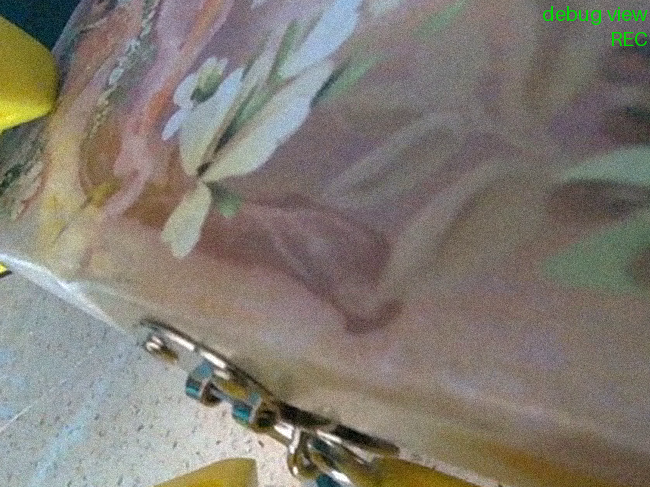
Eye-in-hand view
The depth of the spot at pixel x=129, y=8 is 12.8 centimeters.
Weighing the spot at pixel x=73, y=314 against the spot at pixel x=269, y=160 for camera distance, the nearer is the spot at pixel x=269, y=160.
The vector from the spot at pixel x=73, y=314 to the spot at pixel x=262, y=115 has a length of 26.5 centimeters.
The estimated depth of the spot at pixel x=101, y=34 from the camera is 13.4 centimeters.
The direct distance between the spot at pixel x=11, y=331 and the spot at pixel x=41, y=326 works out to 4.6 centimeters.
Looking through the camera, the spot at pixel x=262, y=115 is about 6.8 centimeters away.
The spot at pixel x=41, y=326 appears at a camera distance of 32.3 centimeters.
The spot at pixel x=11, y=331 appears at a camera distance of 35.4 centimeters.
